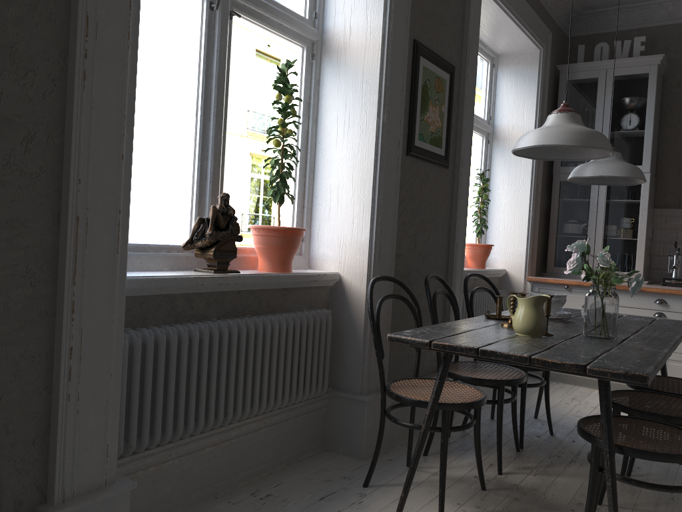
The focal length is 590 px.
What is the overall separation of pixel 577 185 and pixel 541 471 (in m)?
3.06

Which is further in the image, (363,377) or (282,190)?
(363,377)

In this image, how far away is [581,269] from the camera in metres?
2.45

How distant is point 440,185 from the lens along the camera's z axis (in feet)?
11.6

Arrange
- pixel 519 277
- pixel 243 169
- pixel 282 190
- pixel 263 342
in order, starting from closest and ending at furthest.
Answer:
pixel 263 342 < pixel 282 190 < pixel 519 277 < pixel 243 169

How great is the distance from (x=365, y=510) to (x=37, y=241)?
1.58m

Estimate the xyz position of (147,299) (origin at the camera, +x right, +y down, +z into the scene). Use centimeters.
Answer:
(-77, 15, 209)

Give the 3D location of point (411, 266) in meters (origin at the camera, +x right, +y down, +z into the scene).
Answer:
(0.25, 0.06, 3.28)

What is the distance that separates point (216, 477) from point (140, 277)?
94 cm

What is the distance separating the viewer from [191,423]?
2.16 meters

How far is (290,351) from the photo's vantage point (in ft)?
8.56

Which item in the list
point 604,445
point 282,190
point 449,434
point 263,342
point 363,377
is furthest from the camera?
point 449,434

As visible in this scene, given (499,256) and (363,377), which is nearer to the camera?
(363,377)

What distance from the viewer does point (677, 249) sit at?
492cm

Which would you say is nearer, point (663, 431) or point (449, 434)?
point (663, 431)

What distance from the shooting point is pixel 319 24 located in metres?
3.04

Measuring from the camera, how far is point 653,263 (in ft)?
17.1

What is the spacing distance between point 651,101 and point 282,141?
143 inches

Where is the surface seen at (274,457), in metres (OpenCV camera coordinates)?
(-0.42, 0.92, 2.71)

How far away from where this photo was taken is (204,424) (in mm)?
2245

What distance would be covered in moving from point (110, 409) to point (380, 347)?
3.83 ft

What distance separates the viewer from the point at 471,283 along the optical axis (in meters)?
4.61

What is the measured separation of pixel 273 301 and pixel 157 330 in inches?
27.2
